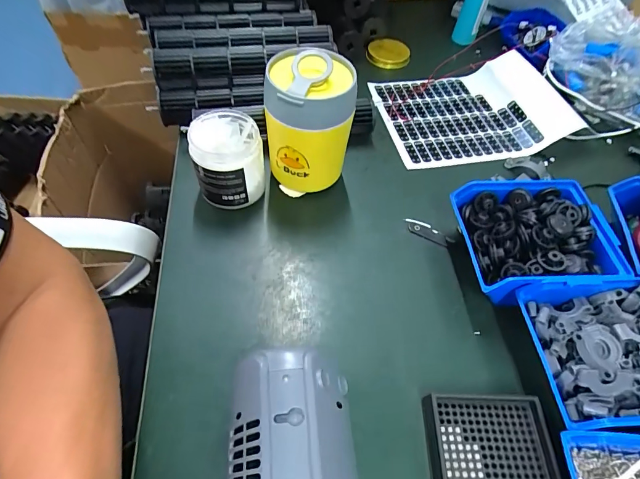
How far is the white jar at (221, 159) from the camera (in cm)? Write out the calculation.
Edge pixels: (226, 109), (226, 209)
Physical size ≈ 11.0 cm
Size in pixels = 209 - 109 = 100 px
Focal length ≈ 370 px
Distance from the camera = focal length * physical size / size in pixels = 370 * 11.0 / 100 = 40.7 cm
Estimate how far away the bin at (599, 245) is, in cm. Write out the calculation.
Edge pixels: (470, 258), (609, 225)
Physical size ≈ 14.3 cm
Size in pixels = sqrt((609 - 470)^2 + (258 - 225)^2) = 143 px
Distance from the camera = focal length * physical size / size in pixels = 370 * 14.3 / 143 = 37.0 cm
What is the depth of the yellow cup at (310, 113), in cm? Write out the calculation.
Edge pixels: (310, 46), (310, 193)
Physical size ≈ 15.9 cm
Size in pixels = 193 - 46 = 147 px
Distance from the camera = focal length * physical size / size in pixels = 370 * 15.9 / 147 = 40.0 cm
